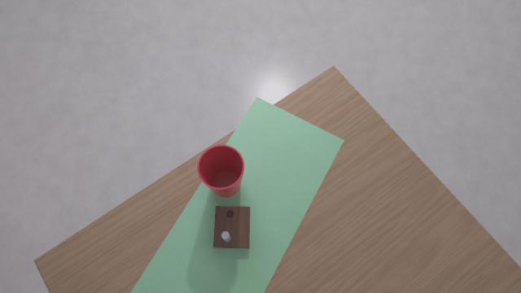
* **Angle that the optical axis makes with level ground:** 69 degrees
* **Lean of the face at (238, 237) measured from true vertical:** 90 degrees
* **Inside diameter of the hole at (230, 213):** 1.6 cm
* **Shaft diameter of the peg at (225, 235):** 1.4 cm
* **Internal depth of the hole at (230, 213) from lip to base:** 0.7 cm
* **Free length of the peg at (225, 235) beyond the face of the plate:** 4.0 cm
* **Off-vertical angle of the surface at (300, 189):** 90 degrees
